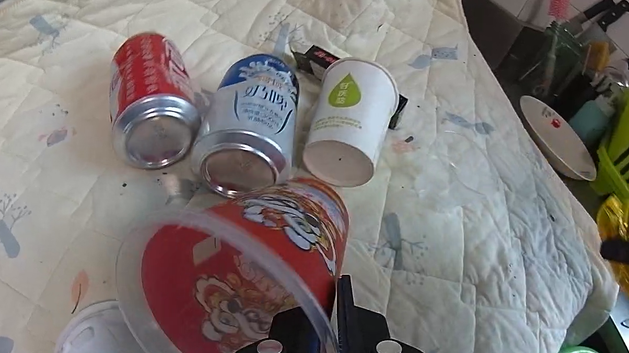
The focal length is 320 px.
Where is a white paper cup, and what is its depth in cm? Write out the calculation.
Location: (351, 122)
Edges: (314, 113), (386, 133)
Size in the image = sqrt((386 - 314)^2 + (133 - 113)^2) = 75 px
True size ≈ 5.4 cm
Distance from the camera = focal length * true size / size in the image = 320 * 5.4 / 75 = 23.0 cm
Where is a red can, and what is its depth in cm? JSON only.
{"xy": [150, 101], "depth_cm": 16.9}
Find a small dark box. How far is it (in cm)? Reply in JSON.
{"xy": [315, 57], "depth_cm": 29.0}
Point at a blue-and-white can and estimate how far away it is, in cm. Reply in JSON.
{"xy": [249, 122], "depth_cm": 18.1}
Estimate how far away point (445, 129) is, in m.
0.34
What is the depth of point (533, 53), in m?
0.54
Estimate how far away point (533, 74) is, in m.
0.56
